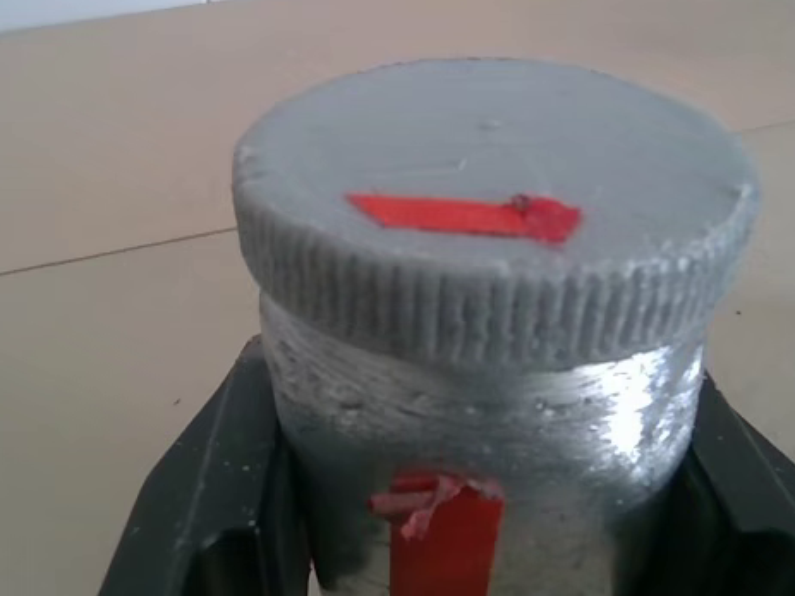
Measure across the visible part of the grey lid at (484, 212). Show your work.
Real size: about 4.4 cm
Endpoints: (235, 206), (751, 220)
Apparent size = sqrt((751 - 235)^2 + (220 - 206)^2) = 516 px
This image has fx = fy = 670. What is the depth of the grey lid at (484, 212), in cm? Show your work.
Distance from the camera = focal length * real size / apparent size = 670 * 4.4 / 516 = 5.7 cm
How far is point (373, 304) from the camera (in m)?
0.05
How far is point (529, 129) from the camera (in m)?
0.07
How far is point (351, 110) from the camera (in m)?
0.07
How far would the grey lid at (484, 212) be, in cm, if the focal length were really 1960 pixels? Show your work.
Distance from the camera = focal length * real size / apparent size = 1960 * 4.4 / 516 = 16.7 cm
